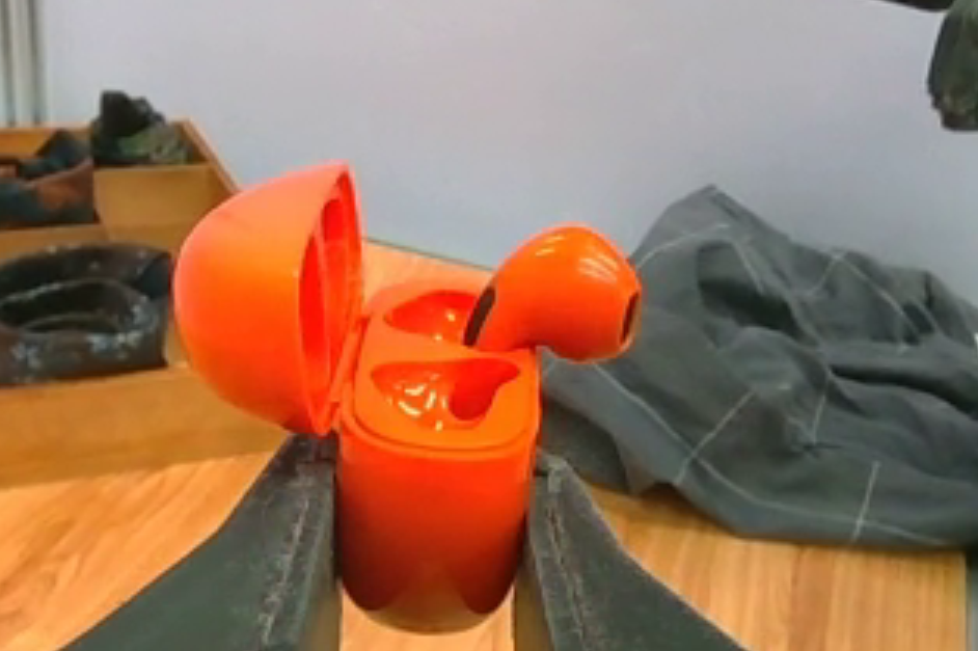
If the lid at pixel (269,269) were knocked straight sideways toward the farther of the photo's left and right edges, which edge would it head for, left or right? right
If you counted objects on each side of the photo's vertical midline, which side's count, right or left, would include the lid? left
